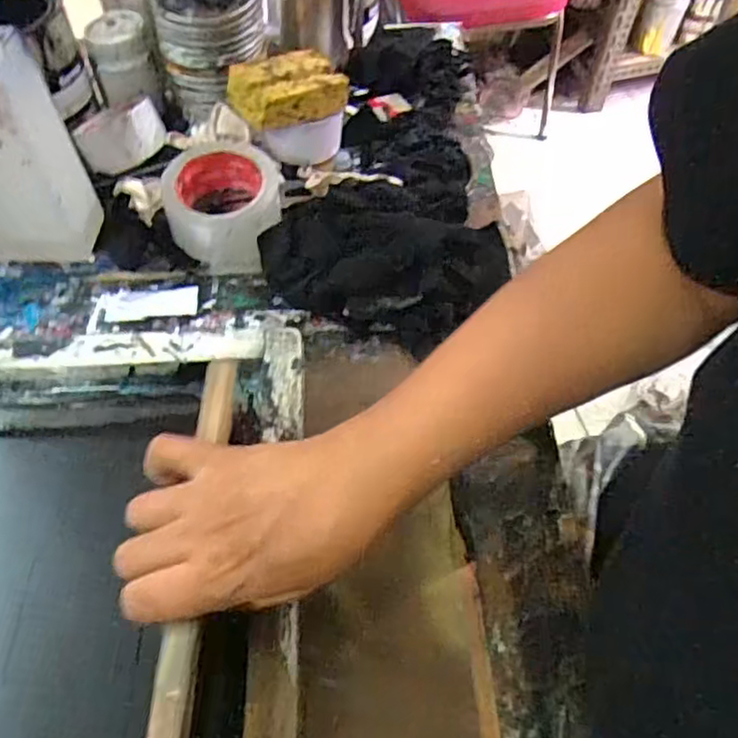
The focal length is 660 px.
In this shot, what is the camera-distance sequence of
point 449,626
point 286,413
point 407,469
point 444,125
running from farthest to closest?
point 444,125
point 449,626
point 286,413
point 407,469

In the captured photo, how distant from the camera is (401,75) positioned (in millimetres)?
713

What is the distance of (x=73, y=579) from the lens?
0.434 m

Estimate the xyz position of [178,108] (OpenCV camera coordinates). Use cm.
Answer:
(-20.1, -27.5, 64.8)

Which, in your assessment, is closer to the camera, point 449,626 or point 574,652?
point 574,652

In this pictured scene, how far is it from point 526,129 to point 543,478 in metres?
1.806

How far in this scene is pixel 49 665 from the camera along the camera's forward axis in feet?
1.342

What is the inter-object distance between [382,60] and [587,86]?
1.561 metres

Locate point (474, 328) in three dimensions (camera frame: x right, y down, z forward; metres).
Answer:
(0.055, -0.025, 0.369)

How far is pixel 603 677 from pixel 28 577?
1.194 feet

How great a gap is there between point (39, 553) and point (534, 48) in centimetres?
200.8

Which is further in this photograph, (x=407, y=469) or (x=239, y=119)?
(x=239, y=119)

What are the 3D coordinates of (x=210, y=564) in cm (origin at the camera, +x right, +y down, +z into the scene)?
(-8.0, 9.4, 32.6)

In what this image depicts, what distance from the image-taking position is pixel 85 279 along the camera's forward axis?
0.566 m

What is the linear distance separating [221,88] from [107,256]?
8.31 inches

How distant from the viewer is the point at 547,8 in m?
1.583

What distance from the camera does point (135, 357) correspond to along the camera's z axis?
0.494 meters

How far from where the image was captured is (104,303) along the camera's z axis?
1.825 ft

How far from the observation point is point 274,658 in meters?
0.386

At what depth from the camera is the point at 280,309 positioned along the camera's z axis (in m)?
0.560

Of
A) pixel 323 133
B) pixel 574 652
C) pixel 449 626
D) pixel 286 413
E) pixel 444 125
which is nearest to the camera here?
pixel 574 652

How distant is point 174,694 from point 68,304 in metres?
0.373

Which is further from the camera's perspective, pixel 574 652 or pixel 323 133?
pixel 323 133
